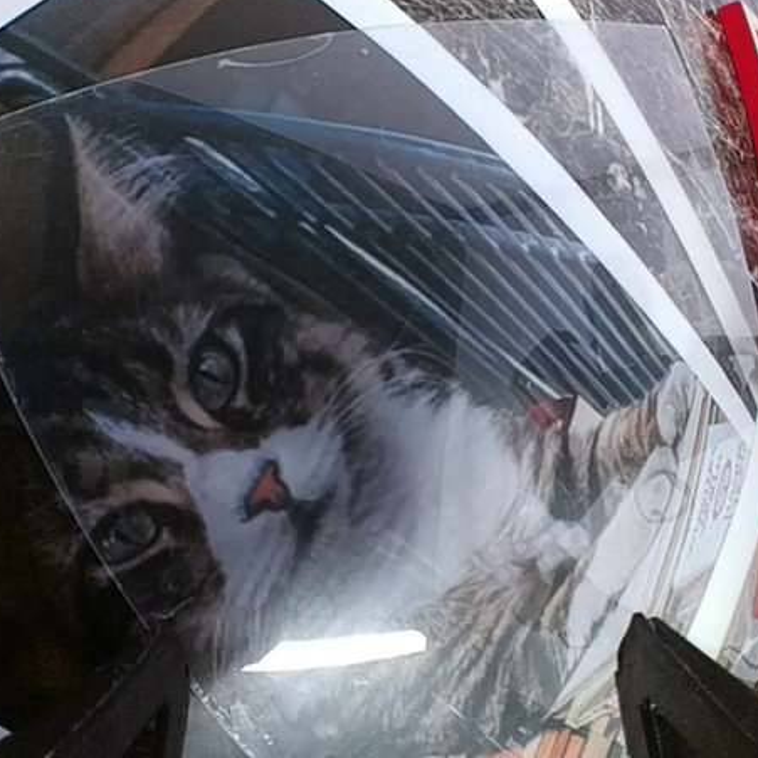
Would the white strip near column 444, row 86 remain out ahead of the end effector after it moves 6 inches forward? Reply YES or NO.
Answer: NO
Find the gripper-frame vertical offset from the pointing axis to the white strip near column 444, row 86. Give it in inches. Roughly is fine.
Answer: up by 4 inches
